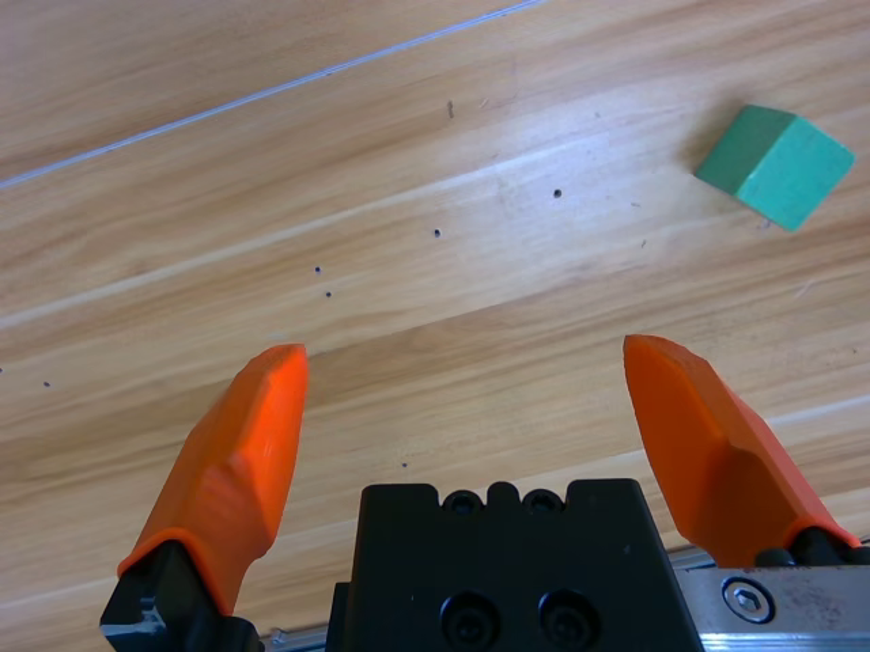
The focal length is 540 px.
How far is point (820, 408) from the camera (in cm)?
35.7
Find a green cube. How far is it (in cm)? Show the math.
Position in the image: (775, 159)
Opposite edges: (728, 131), (823, 198)
Span in the image = sqrt((823 - 728)^2 + (198 - 131)^2) = 116 px
True span ≈ 5.4 cm
Distance from the camera = focal length * true span / span in the image = 540 * 5.4 / 116 = 25.1 cm
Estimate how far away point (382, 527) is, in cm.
7.4
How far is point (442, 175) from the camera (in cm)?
27.6
